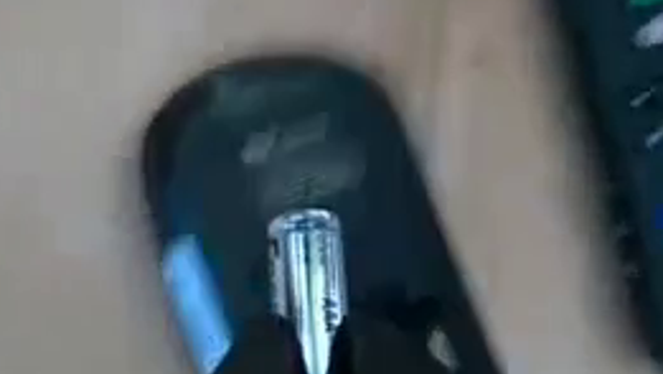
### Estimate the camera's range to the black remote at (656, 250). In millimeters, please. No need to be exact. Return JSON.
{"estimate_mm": 218}

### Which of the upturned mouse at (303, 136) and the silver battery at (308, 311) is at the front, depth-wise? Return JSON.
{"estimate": "silver battery"}

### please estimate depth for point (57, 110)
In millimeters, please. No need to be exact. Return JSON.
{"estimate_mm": 175}

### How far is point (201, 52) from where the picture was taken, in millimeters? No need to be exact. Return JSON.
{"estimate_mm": 189}

